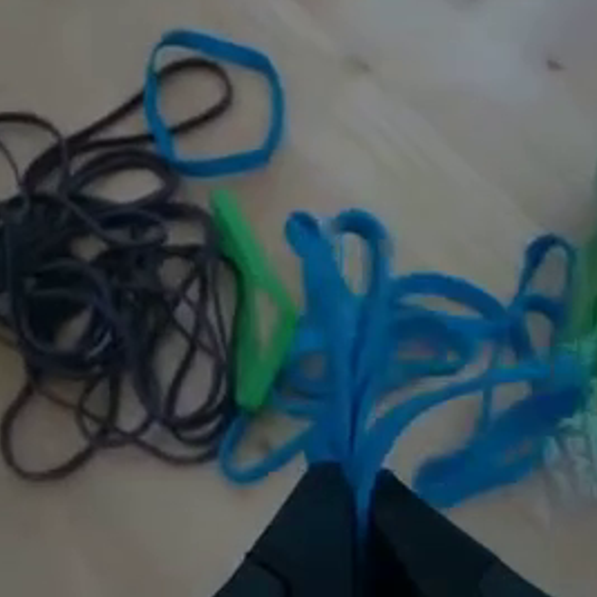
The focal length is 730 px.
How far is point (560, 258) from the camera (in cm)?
22.8
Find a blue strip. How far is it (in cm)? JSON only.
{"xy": [215, 48], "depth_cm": 27.4}
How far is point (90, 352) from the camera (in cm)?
22.1
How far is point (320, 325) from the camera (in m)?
0.22
